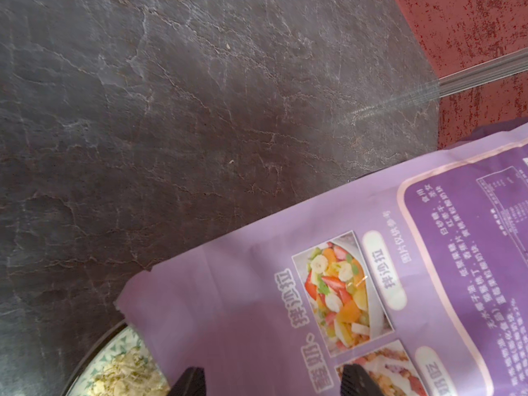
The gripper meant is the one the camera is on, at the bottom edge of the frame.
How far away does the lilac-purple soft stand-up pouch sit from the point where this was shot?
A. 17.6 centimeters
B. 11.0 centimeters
B.

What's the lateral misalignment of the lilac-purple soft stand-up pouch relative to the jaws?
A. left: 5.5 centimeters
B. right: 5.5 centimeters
B.

